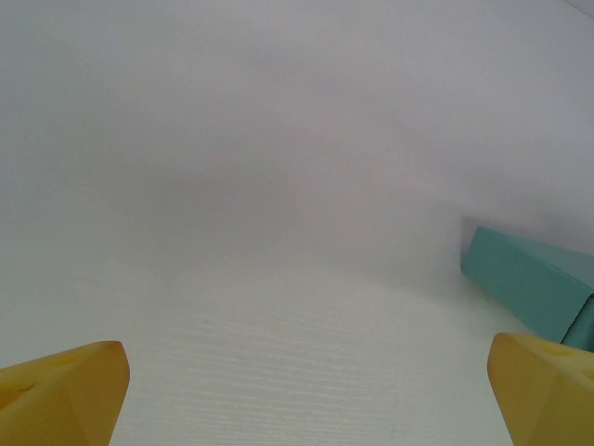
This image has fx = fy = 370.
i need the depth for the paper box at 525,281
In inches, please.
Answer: 9.1 inches
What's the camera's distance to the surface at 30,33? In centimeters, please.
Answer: 22.7 centimeters
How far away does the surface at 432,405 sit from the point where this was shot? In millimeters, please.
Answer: 265 millimeters
